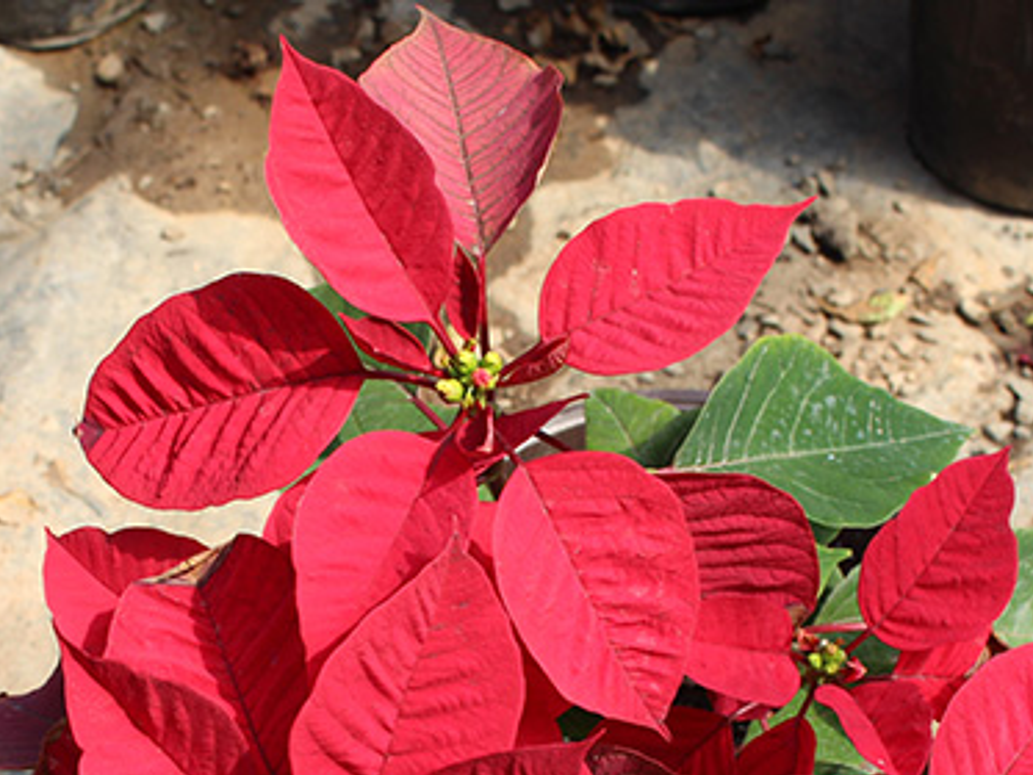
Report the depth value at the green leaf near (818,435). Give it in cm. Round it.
73
